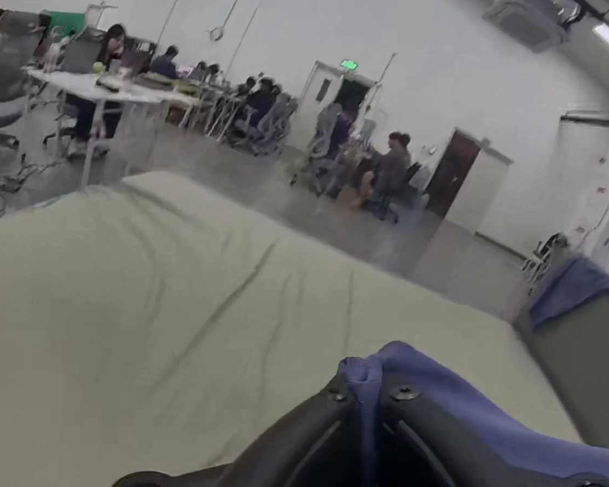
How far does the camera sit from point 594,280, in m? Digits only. 0.85
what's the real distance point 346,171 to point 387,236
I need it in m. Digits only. 1.08
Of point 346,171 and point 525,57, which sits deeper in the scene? point 525,57
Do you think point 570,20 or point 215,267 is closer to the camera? point 215,267
